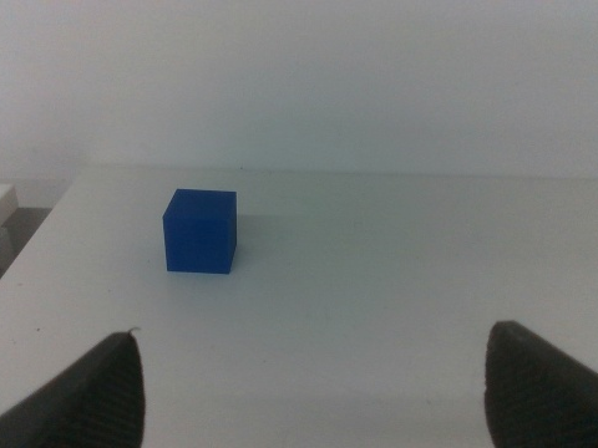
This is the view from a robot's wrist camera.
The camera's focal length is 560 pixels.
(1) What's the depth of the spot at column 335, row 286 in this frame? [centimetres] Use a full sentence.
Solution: Relative to the camera, the spot at column 335, row 286 sits at a depth of 44.7 centimeters.
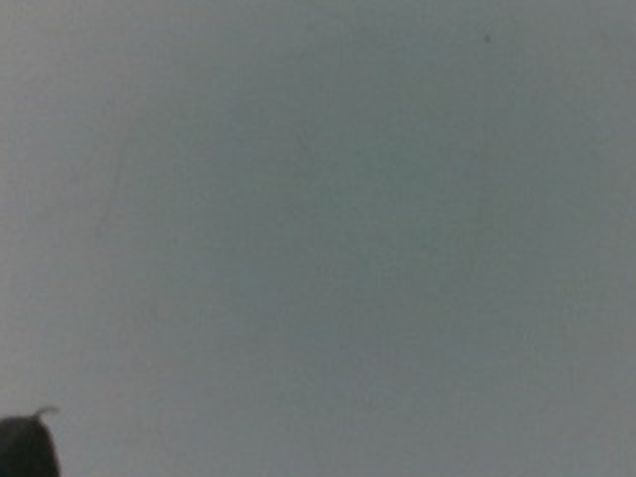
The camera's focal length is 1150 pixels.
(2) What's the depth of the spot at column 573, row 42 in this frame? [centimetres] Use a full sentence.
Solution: Relative to the camera, the spot at column 573, row 42 sits at a depth of 29.4 centimeters.
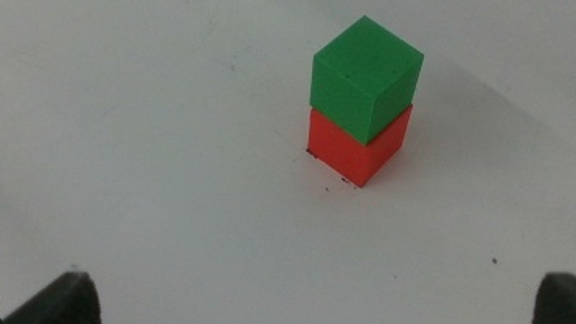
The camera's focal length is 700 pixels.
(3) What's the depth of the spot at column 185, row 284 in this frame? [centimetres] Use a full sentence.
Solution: Relative to the camera, the spot at column 185, row 284 sits at a depth of 45.6 centimeters.
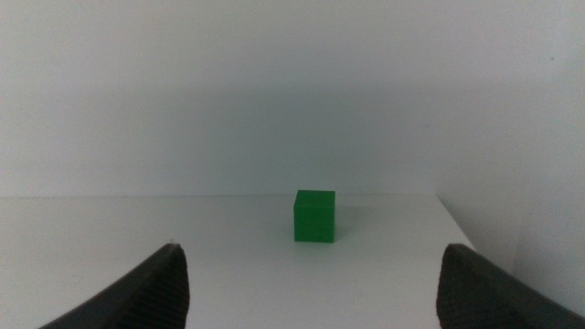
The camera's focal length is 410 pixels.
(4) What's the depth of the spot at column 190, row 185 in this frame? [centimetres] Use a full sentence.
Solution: Relative to the camera, the spot at column 190, row 185 sits at a depth of 66.2 centimeters.
